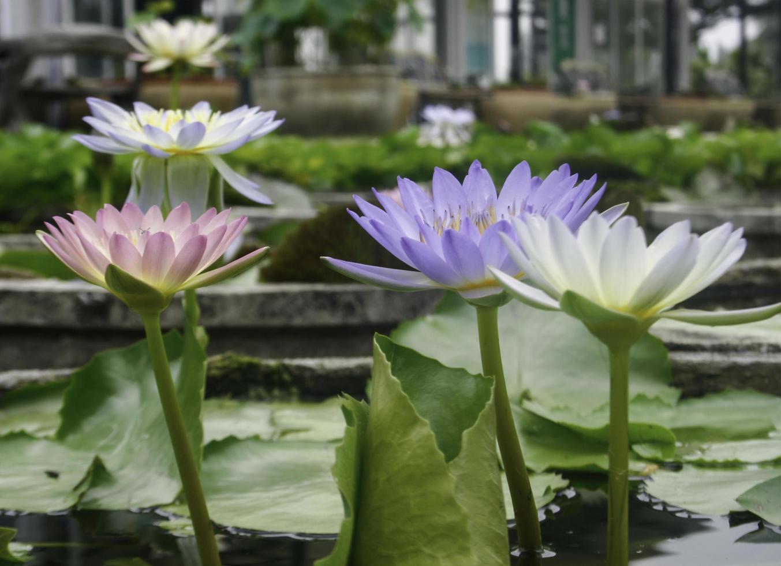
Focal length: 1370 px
Q1. The green flower stem located at (x=509, y=435) and the green leaf located at (x=539, y=353): how much farther off is the second one?
A1. roughly 10.5 inches

Q2. The purple water lily located at (x=466, y=227) and the white flower in background located at (x=178, y=149): how much farther off is the second one?
A2. roughly 7.7 inches

Q3. The spot at (x=92, y=271) and the spot at (x=724, y=368): how much farther off is the second one?
A3. roughly 12.8 inches

